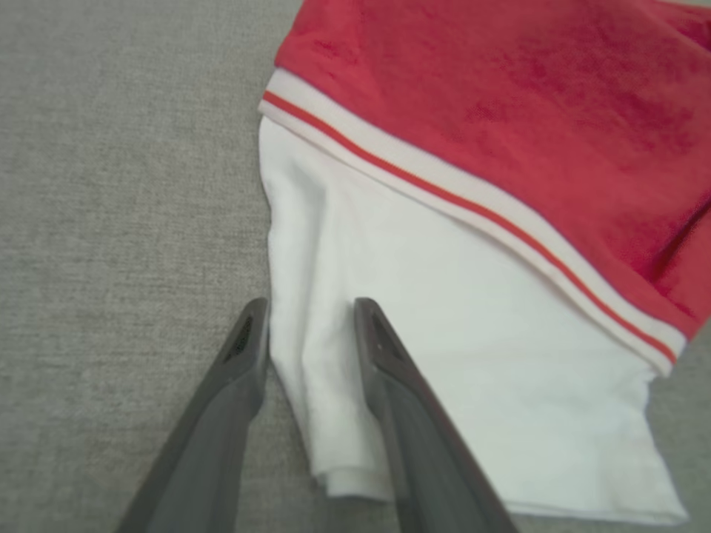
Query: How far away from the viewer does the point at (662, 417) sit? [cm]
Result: roughly 12.9 cm
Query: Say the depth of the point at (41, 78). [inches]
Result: roughly 5.0 in
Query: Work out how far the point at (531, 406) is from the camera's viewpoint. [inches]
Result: roughly 4.4 in
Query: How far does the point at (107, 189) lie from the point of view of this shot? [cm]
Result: roughly 10.7 cm
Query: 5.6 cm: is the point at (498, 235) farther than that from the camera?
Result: yes
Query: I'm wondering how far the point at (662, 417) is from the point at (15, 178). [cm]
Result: roughly 22.7 cm
